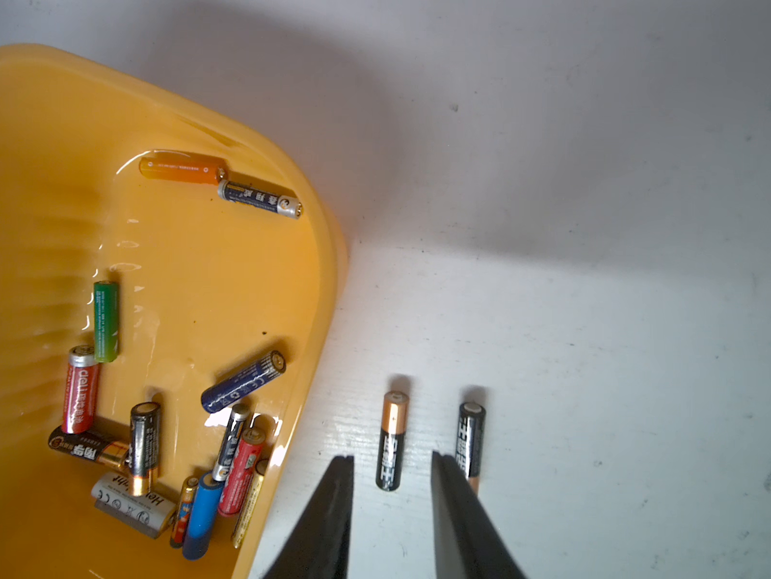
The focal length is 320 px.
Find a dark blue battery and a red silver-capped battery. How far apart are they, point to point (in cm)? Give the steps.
Dark blue battery: at (243, 381), depth ≈ 17.3 cm
Red silver-capped battery: at (81, 389), depth ≈ 18.7 cm
Difference in the image plane ≈ 10.1 cm
Depth difference = 18.7 − 17.3 = 1.4 cm
Distance = √(difference in the image plane² + depth difference²) = √(10.1² + 1.4²) = 10.2 cm
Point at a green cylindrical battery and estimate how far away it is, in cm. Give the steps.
Position in the image: (106, 321)
Edges: (106, 281), (107, 362)
Size in the image = √((107 − 106)² + (362 − 281)²) = 81 px
Physical size ≈ 4.4 cm
Distance from the camera = focal length × physical size / size in the image = 320 × 4.4 / 81 = 17.4 cm
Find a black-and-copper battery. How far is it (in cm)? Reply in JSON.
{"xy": [393, 440], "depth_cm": 16.9}
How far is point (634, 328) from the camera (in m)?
0.16
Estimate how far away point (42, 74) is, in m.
0.12
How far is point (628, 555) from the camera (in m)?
0.18
